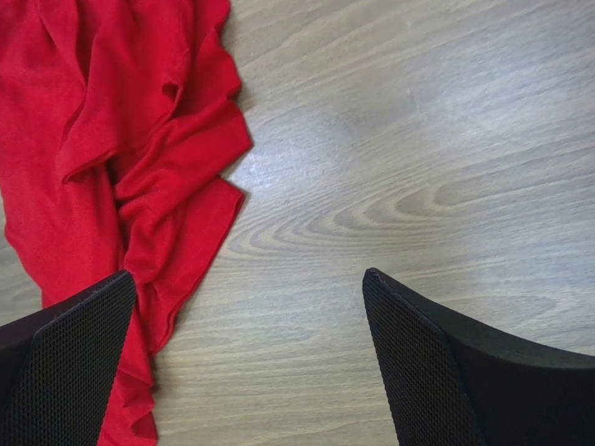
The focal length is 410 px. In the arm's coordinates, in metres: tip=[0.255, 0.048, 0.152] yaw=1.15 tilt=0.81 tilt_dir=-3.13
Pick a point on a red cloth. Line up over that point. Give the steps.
Red cloth: pixel (107, 82)
Going straight down, the gripper lands at: (339, 227)
Gap right in the picture ≈ -0.160 m
Gap up in the picture ≈ 0.104 m
Picture right, in the arm's axes = (cos(yaw), sin(yaw)) = (cos(1.15), sin(1.15)) = (0.408, 0.913)
Picture up, in the arm's axes = (-sin(yaw), cos(yaw)) = (-0.913, 0.408)
Move = gap right × picture right + gap up × picture up = -0.160 × (0.408, 0.913) + 0.104 × (-0.913, 0.408) = (-0.160, -0.104) m
New position = tip + move = (0.255, 0.048) + (-0.160, -0.104) = (0.095, -0.056) m
Distance to move = √((-0.160)² + (-0.104)²) = 0.191 m
Lined up already (within 0.02 m)? 0.191 ≥ 0.02, so no
